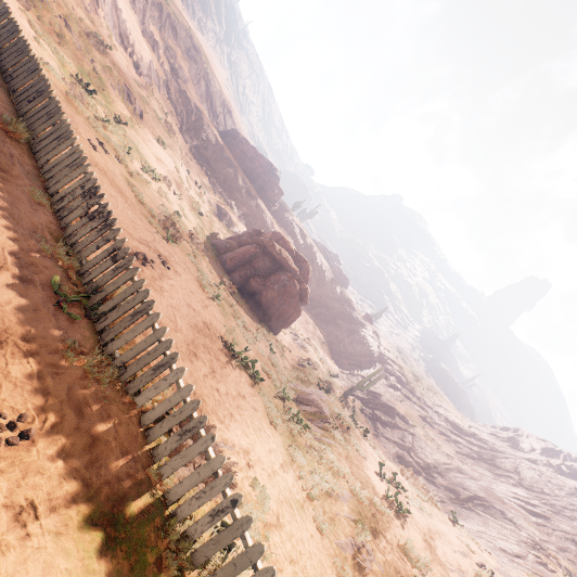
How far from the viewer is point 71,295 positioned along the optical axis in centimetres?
551

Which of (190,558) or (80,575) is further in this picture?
(190,558)

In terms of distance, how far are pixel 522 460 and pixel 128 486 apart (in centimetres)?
5445

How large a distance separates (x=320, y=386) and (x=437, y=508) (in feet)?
29.2

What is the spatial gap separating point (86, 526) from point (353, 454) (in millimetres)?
11189

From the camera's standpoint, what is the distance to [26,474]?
3.18 metres

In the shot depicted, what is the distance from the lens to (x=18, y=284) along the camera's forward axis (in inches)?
182

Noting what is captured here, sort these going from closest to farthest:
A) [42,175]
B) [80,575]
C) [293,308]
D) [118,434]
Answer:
[80,575] → [118,434] → [42,175] → [293,308]

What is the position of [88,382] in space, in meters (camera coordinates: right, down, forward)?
(-2.57, 1.20, 4.52)

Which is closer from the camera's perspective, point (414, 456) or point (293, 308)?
point (293, 308)

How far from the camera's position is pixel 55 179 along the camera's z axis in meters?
7.17

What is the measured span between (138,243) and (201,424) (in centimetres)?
676

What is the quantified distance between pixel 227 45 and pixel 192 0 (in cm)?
1020

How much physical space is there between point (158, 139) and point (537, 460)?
58.9 metres

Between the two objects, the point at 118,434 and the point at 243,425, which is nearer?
the point at 118,434

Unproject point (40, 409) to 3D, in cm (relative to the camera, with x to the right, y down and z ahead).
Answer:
(-262, 128, 373)

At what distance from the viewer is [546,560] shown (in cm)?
2058

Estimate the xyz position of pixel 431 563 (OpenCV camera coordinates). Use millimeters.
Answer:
(4147, 7976, 10157)

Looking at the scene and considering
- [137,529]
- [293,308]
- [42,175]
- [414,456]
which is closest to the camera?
[137,529]

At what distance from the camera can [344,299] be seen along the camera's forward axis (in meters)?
59.4

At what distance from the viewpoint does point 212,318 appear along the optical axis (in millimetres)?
11324

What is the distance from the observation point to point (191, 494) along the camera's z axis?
4.69 m

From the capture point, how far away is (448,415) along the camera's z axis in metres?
49.3
